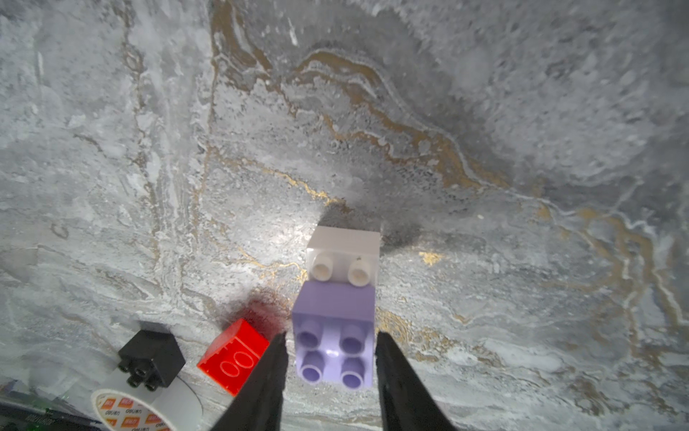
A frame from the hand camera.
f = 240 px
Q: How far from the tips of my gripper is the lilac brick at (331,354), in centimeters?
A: Around 0.8 centimeters to the lilac brick at (331,354).
